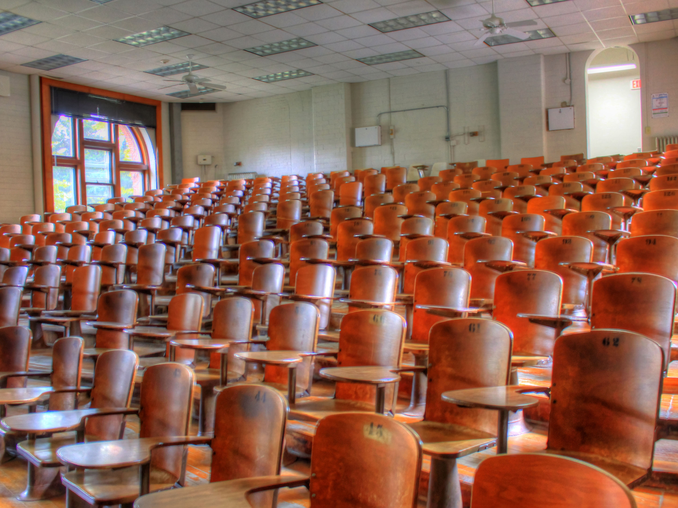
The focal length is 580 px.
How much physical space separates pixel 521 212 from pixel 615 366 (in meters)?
3.95

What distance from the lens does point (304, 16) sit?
25.8 ft

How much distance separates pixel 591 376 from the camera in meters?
1.93

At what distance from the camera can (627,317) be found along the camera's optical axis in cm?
249

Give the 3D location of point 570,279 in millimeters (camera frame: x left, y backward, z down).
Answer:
(-1421, -3570, 159)

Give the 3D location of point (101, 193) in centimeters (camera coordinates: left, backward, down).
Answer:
(493, -1193, -126)

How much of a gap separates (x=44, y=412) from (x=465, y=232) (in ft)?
9.97

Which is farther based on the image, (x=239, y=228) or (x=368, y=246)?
(x=239, y=228)

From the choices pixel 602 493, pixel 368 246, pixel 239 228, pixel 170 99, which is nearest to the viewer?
pixel 602 493

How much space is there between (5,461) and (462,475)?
2.67m

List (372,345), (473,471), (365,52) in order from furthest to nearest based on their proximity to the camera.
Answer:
(365,52) → (372,345) → (473,471)

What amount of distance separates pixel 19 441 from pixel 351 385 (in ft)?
6.67

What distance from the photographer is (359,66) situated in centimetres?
1069

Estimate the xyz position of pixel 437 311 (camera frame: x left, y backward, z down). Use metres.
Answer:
(-0.49, -2.89, 0.29)

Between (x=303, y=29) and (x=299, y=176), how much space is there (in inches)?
127

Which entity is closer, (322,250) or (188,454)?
(188,454)

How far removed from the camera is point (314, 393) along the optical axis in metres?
3.39

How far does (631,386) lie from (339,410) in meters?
1.21

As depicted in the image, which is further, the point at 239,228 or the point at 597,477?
the point at 239,228

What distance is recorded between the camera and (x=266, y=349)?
137 inches

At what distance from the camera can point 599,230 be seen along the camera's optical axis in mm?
3869

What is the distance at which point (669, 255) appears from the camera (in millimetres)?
3210

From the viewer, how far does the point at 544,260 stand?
370 cm
